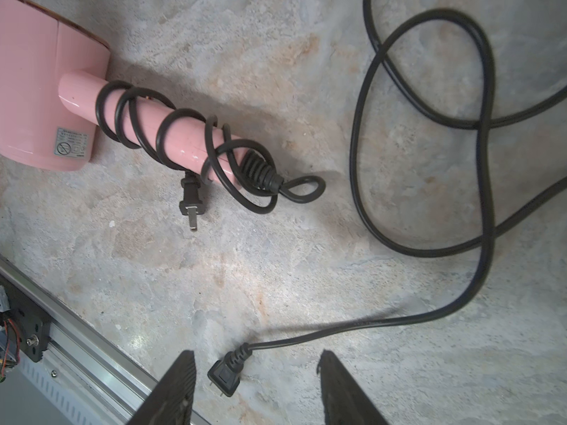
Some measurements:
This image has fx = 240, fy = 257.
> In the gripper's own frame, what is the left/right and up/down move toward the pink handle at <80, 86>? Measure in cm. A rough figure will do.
left: 14 cm, then up: 10 cm
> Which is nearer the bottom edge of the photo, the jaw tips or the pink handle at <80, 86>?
the jaw tips
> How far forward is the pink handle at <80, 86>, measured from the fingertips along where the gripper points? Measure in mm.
roughly 152 mm
